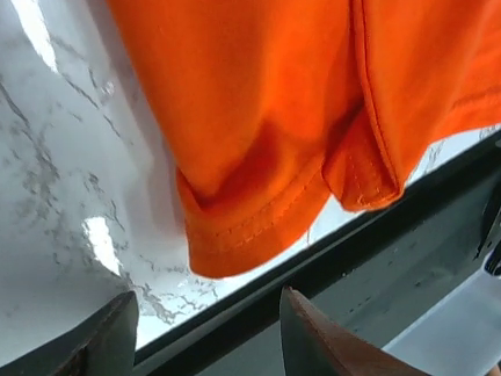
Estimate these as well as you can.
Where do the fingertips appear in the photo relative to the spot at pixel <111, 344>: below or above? In the photo, the fingertips are above the spot at pixel <111, 344>.
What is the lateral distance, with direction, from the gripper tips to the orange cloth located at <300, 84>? Estimate: 29 mm right.
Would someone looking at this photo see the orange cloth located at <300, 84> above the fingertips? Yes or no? Yes.
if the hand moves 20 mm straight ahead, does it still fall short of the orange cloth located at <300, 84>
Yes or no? yes
